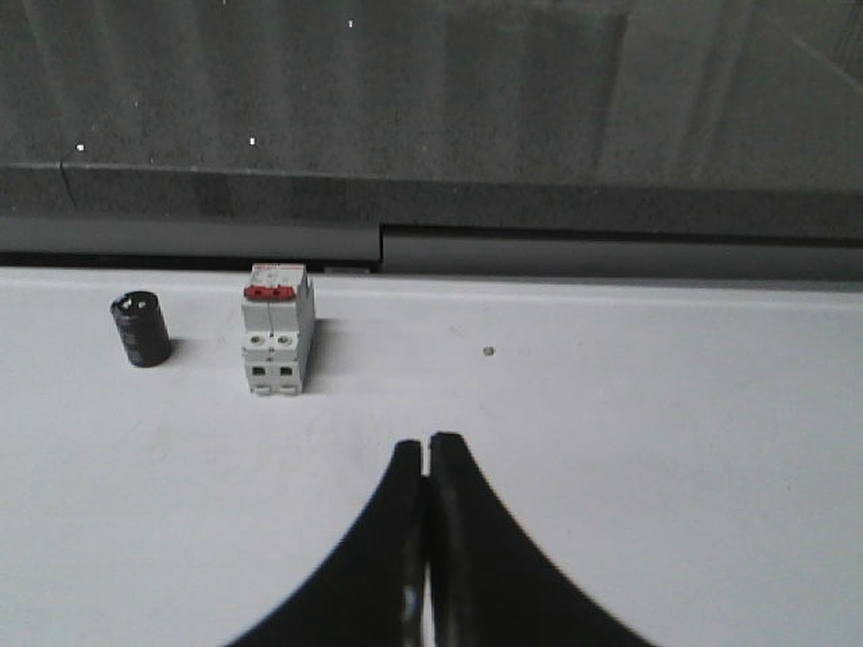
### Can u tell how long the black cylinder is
Maybe 2.1 in.

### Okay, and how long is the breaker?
It measures roughly 3.4 in.

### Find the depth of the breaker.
Its depth is about 16.6 in.

